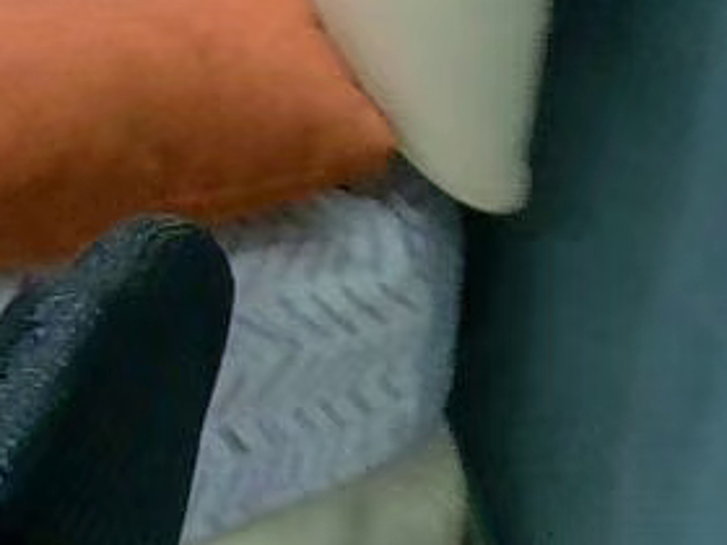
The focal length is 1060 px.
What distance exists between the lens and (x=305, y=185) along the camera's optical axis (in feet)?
1.536

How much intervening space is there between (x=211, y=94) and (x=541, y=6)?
0.142 m

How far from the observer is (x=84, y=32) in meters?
0.459

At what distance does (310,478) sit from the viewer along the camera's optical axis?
1.956 ft

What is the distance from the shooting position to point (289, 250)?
516mm

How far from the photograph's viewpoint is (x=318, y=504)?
617 mm

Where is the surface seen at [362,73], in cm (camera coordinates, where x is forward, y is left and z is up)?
(45.7, 0.0, 8.7)

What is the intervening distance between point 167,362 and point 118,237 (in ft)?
0.047

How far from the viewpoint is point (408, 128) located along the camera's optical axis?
1.456ft

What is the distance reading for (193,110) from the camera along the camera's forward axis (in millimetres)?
445

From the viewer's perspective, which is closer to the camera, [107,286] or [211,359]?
[107,286]

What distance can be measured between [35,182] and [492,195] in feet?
0.619

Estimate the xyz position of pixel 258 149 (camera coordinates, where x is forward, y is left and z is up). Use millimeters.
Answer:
(454, 44, 53)

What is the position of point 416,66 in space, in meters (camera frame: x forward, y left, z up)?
(0.419, -0.022, 0.083)

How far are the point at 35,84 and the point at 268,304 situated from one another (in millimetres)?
149

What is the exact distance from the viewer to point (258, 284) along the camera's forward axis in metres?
0.515

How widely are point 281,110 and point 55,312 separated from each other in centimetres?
37.9

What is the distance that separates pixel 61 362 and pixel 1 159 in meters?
0.384

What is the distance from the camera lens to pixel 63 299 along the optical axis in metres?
0.083
